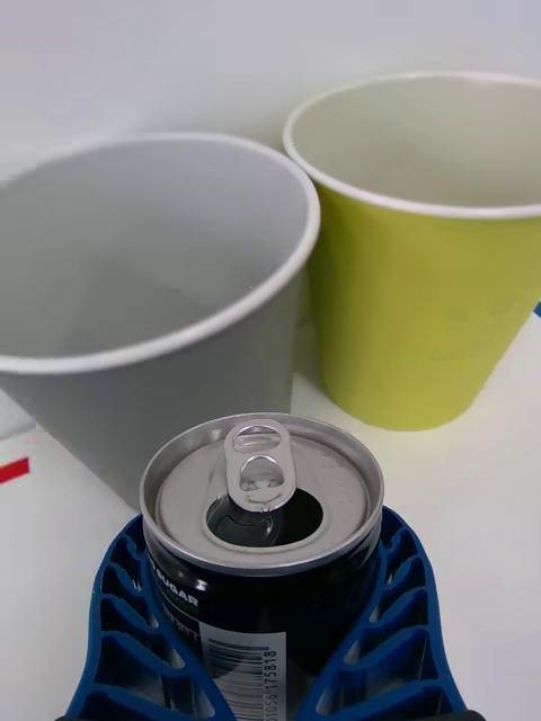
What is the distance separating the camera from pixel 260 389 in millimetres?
252

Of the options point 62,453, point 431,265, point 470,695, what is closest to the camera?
point 431,265

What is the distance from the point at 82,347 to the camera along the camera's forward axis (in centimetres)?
37.3

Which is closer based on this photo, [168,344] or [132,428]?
[168,344]

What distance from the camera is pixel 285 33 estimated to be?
0.300 m

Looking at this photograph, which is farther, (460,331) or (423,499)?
(423,499)

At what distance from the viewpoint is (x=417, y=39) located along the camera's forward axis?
0.337 m

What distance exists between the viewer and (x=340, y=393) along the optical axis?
392 millimetres

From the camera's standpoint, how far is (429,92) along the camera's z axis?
0.343m

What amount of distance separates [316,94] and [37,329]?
27.3cm

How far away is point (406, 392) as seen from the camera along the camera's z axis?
34.3 cm

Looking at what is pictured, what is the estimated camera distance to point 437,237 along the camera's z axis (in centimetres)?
22.2

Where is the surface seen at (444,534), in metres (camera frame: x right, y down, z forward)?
(0.132, 0.129, 0.330)

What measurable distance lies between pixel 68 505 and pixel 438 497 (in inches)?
11.91

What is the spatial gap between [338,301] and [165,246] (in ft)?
0.471

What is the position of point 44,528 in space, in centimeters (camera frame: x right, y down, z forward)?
(-18.0, 13.4, 35.3)

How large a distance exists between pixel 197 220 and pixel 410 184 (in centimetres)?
19.5

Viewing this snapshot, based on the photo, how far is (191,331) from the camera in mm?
178

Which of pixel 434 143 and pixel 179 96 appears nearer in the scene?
pixel 179 96

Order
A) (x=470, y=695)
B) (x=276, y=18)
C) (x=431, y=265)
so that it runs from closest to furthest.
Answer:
(x=431, y=265), (x=470, y=695), (x=276, y=18)

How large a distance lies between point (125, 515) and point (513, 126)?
427mm

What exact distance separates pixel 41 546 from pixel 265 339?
26.5 centimetres

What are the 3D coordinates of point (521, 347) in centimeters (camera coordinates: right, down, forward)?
(25.7, -1.6, 44.8)
